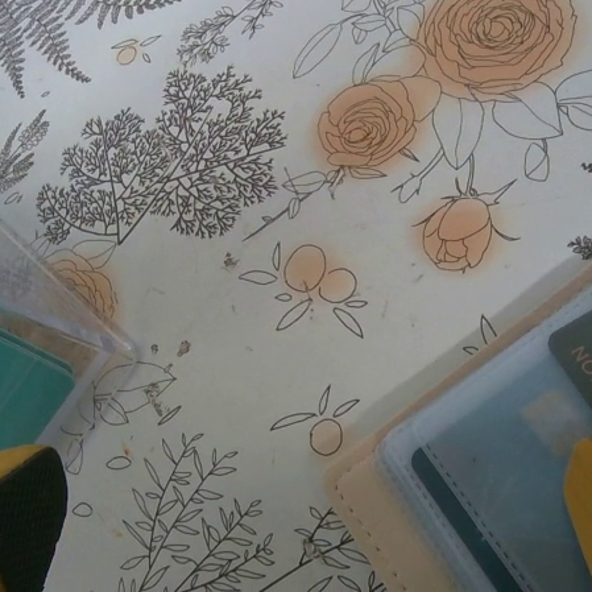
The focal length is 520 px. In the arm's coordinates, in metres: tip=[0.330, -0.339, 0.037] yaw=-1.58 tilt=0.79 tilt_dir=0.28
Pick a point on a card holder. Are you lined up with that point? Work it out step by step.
Card holder: pixel (450, 496)
Where the gripper would land if lowered vertically: (349, 462)
Gap right in the picture ≈ 0.022 m
Gap up in the picture ≈ -0.006 m
Picture right, in the arm's axes = (cos(yaw), sin(yaw)) = (cos(-1.58), sin(-1.58)) = (-0.009, -1.000)
Picture up, in the arm's axes = (-sin(yaw), cos(yaw)) = (1.000, -0.009)
Move = gap right · picture right + gap up · picture up = 0.022 · (-0.009, -1.000) + (-0.006) · (1.000, -0.009) = (-0.006, -0.022) m
Target = tip + move = (0.330, -0.339) + (-0.006, -0.022) = (0.324, -0.361) m
Distance to move = √((-0.006)² + (-0.022)²) = 0.023 m
Lined up (within 0.02 m)? 0.023 ≥ 0.02, so no
